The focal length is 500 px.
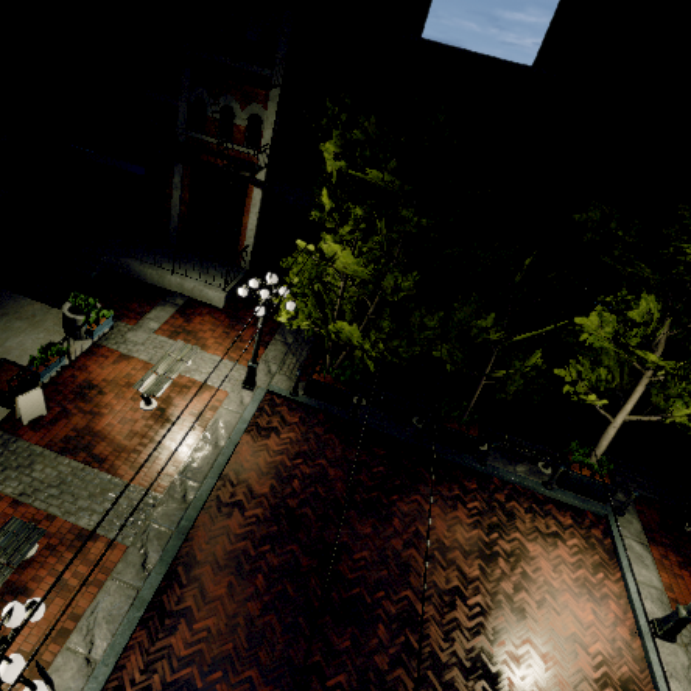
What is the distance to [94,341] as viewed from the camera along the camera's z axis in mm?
13767

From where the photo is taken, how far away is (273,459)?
40.8ft

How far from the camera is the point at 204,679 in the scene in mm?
8391

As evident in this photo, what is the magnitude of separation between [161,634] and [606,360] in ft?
37.3

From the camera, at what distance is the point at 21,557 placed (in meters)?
8.26

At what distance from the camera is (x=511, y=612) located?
1109 centimetres

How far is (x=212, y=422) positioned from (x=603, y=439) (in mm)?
10124

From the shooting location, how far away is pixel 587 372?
1344 cm

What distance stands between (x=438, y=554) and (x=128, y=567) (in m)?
6.60

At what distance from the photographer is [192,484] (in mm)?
11039

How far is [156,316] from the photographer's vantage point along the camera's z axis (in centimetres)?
1547

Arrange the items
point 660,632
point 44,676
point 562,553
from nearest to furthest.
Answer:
point 44,676
point 660,632
point 562,553

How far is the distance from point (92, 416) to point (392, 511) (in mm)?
7617

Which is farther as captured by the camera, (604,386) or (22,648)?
(604,386)

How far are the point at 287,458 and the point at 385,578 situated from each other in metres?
3.55

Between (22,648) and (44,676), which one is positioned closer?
(44,676)

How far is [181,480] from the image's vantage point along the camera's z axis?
11050 mm

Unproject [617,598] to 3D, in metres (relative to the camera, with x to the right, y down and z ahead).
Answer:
(6.02, 5.63, 12.17)

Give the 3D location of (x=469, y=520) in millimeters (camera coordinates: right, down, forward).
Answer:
(2920, 4199, 12714)

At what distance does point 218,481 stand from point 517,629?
22.8ft

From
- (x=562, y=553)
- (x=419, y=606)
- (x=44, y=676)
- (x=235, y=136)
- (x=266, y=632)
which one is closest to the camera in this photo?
(x=44, y=676)

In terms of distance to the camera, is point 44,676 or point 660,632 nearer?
point 44,676

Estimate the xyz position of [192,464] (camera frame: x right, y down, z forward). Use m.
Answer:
(-3.63, 2.72, 11.46)
